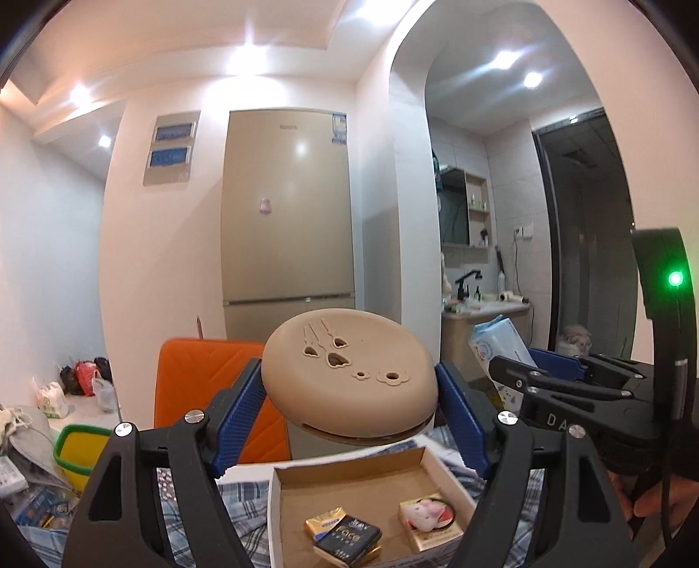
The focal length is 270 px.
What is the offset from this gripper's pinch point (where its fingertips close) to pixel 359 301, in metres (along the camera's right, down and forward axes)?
(0.070, 0.027, 1.531)

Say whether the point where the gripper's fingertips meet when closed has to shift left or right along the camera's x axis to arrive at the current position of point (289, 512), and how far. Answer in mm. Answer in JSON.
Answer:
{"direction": "left", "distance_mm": 79}

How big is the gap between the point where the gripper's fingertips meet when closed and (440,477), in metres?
0.324

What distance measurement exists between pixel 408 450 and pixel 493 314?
1.302m

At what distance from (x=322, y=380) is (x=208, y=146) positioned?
1707mm

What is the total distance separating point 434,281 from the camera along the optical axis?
1.290 m

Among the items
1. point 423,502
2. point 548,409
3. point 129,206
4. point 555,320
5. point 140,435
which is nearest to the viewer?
point 140,435

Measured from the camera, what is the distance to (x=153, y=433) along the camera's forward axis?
0.209 ft

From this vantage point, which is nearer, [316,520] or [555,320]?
[316,520]

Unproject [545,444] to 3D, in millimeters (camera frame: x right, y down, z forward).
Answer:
(63, 49, 58)

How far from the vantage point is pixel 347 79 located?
148.3 cm

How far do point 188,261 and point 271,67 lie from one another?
1391mm

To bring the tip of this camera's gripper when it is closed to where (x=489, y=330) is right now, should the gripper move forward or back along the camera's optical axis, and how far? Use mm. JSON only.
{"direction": "forward", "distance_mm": 48}

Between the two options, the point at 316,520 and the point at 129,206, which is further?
the point at 129,206

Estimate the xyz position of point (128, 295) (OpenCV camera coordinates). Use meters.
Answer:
(-1.289, 0.022, 1.185)

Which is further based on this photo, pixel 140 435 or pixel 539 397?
pixel 539 397

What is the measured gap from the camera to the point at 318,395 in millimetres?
94

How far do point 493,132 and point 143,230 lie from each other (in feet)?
9.135

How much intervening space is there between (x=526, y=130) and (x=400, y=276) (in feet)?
5.640

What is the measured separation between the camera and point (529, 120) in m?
1.448

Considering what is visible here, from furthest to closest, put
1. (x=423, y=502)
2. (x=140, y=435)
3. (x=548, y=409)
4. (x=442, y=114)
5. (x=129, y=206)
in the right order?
(x=442, y=114)
(x=129, y=206)
(x=423, y=502)
(x=548, y=409)
(x=140, y=435)

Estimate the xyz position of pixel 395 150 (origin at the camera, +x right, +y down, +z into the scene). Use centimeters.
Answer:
(23.5, -70.2, 119.6)

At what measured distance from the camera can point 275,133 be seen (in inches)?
36.85

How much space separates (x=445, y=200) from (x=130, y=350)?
231.1 centimetres

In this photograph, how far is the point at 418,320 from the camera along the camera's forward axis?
1.271 meters

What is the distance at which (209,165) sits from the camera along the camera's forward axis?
1.300 metres

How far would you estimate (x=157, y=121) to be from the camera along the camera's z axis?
1.135 m
